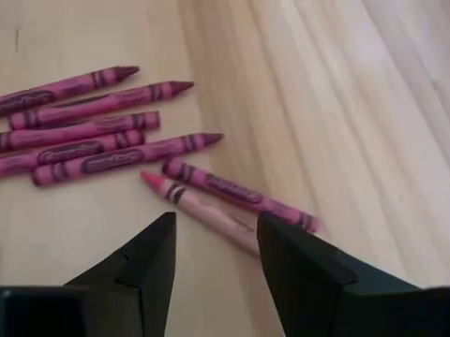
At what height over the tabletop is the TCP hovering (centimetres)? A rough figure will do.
About 3 cm.
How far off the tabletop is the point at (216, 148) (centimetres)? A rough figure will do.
About 0 cm.
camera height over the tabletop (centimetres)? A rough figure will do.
About 14 cm.
